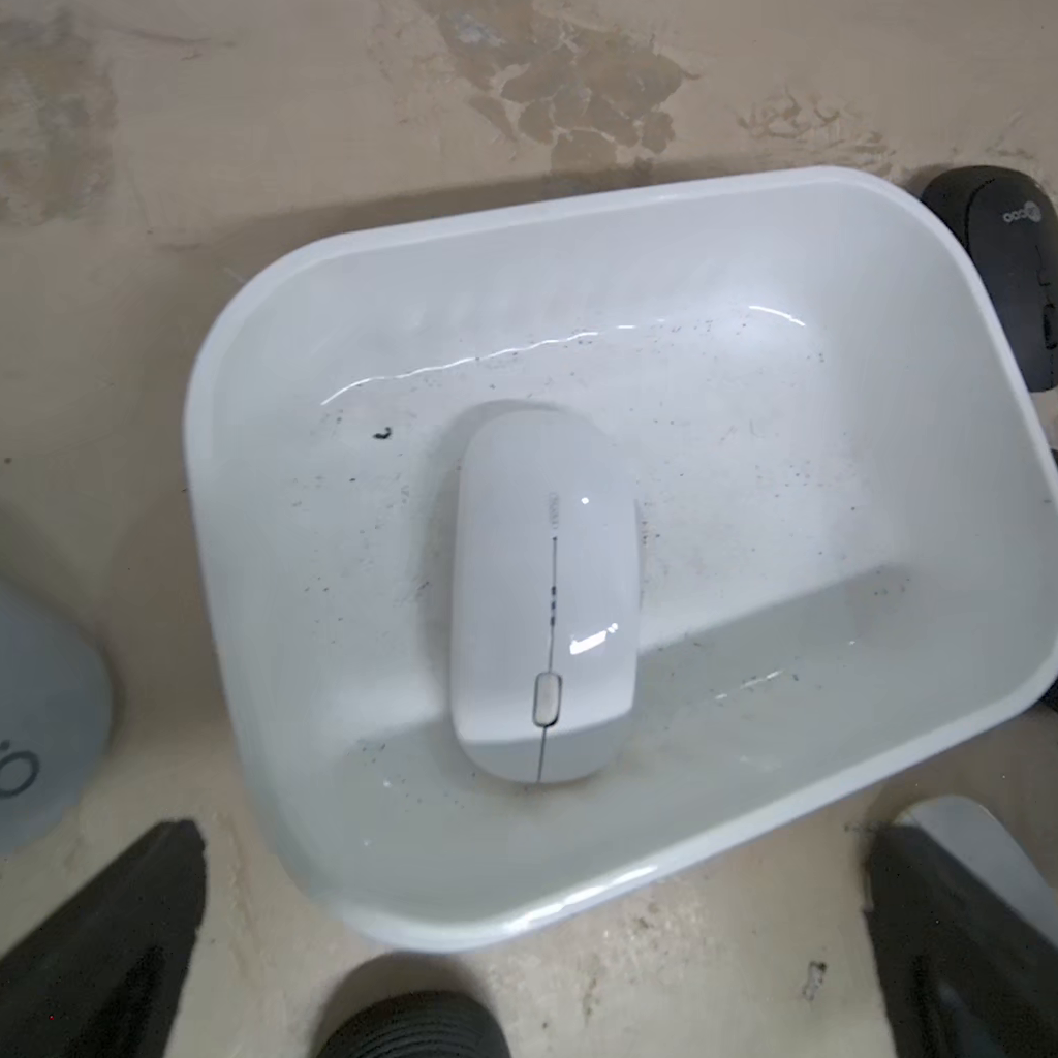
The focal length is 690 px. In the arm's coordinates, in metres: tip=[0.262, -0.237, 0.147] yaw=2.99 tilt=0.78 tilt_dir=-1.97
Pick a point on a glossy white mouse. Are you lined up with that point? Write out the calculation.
Glossy white mouse: at (543, 579)
Where the gripper would land if lowered straight down: (447, 761)
Offset right in the image ≈ 0.022 m
Offset up in the image ≈ 0.049 m
Image right, in the arm's axes = (cos(yaw), sin(yaw)) = (cos(2.99), sin(2.99)) = (-0.989, 0.151)
Image up, in the arm's axes = (-sin(yaw), cos(yaw)) = (-0.151, -0.989)
Move = offset right × image right + offset up × image up = 0.022 × (-0.989, 0.151) + 0.049 × (-0.151, -0.989) = (-0.029, -0.045) m
Goal = tip + move = (0.262, -0.237) + (-0.029, -0.045) = (0.233, -0.282) m
Length of the move = √((-0.029)² + (-0.045)²) = 0.054 m
Lined up (within 0.02 m)? 0.054 ≥ 0.02, so no
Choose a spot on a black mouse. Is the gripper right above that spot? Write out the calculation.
Black mouse: at (984, 200)
Where the gripper would land if lowered straight down: (447, 761)
Offset right in the image ≈ 0.216 m
Offset up in the image ≈ 0.205 m
Image right, in the arm's axes = (cos(yaw), sin(yaw)) = (cos(2.99), sin(2.99)) = (-0.989, 0.151)
Image up, in the arm's axes = (-sin(yaw), cos(yaw)) = (-0.151, -0.989)
Move = offset right × image right + offset up × image up = 0.216 × (-0.989, 0.151) + 0.205 × (-0.151, -0.989) = (-0.245, -0.170) m
Goal = tip + move = (0.262, -0.237) + (-0.245, -0.170) = (0.017, -0.407) m
Length of the move = √((-0.245)² + (-0.170)²) = 0.298 m
Lined up (within 0.02 m)? 0.298 ≥ 0.02, so no
